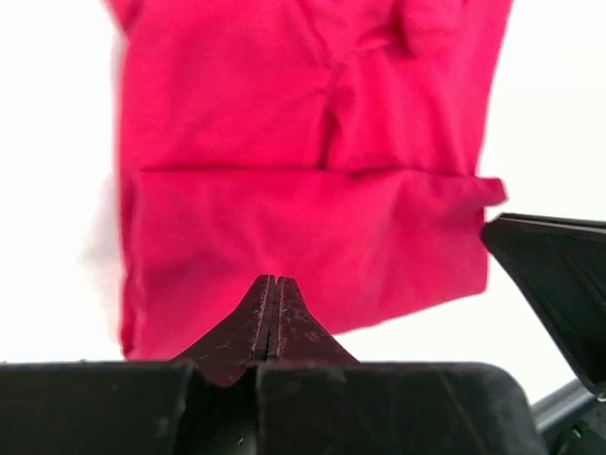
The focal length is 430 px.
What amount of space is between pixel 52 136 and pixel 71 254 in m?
0.05

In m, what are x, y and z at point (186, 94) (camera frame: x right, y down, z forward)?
(-0.046, -0.053, 0.168)

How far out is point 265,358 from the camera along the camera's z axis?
0.08 metres

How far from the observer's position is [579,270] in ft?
0.56

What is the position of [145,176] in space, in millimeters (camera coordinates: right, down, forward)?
(-61, -20, 166)

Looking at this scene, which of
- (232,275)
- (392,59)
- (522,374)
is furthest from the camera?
(522,374)

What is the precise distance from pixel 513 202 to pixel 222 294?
22.2 cm

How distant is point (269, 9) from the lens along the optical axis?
0.558ft

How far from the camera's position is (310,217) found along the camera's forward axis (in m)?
0.19

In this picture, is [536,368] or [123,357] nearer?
[123,357]

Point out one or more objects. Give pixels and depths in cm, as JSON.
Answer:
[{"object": "shirt", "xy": [301, 133], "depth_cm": 19.5}]

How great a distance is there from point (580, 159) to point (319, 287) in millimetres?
246

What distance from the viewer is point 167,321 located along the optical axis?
17.7cm

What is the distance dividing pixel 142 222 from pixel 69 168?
0.113ft

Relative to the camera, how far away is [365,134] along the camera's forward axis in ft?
0.69

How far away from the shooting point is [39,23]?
0.478ft

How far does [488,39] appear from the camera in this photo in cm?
23.6

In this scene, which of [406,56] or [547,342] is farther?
[547,342]
